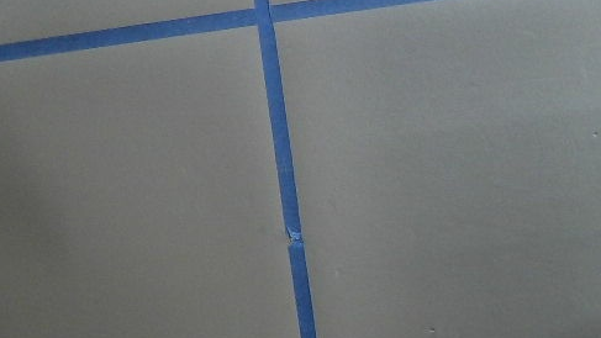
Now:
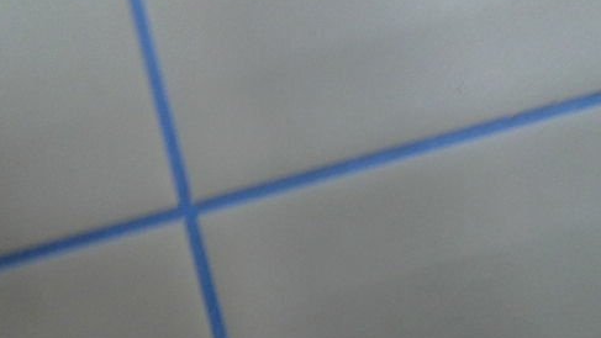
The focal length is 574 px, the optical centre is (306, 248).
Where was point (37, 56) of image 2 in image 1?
out of view
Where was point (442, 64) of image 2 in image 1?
out of view
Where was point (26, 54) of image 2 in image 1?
out of view
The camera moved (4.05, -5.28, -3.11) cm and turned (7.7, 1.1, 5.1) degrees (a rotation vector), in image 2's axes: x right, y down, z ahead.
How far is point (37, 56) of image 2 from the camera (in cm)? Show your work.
In image 1: out of view, so can't triangulate
Depth by eye ≈ 38.7 cm
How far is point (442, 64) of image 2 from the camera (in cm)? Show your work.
In image 1: out of view, so can't triangulate
Depth by eye ≈ 38.6 cm
